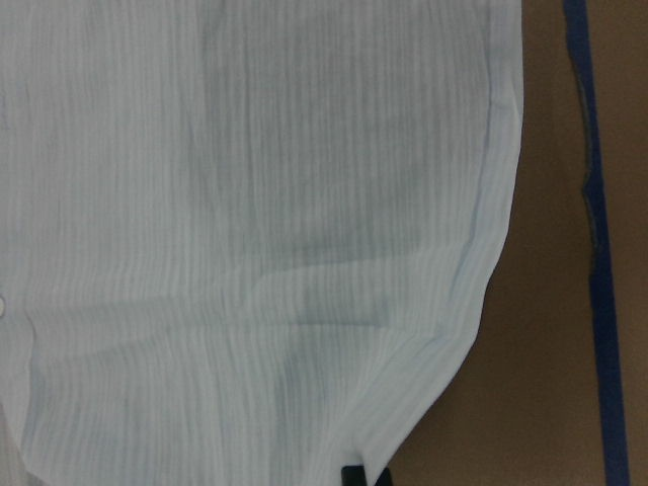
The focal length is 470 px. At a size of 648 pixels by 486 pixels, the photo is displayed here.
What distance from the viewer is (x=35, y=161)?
0.27 m

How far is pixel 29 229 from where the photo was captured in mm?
267

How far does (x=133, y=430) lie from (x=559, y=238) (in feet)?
0.78

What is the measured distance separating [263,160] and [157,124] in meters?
0.06

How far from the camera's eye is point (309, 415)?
23.4 centimetres

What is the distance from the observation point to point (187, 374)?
9.71 inches

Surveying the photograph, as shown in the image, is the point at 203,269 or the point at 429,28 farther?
the point at 203,269

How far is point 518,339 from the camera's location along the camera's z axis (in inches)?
8.53

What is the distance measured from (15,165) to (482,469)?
0.980 feet

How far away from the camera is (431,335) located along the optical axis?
0.22 metres

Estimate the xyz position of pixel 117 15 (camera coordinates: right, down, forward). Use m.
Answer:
(-0.114, -0.124, 0.256)

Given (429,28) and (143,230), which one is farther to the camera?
(143,230)

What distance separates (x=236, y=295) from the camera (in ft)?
0.79

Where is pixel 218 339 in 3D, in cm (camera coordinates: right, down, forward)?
(-5.6, 5.1, 24.3)

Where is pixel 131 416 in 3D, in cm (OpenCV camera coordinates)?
(-10.4, 9.4, 25.2)

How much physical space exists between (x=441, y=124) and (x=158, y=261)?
6.35 inches

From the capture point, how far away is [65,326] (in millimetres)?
260

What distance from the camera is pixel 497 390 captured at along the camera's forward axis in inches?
8.61

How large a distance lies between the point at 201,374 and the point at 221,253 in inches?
2.52

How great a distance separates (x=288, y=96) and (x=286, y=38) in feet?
0.10
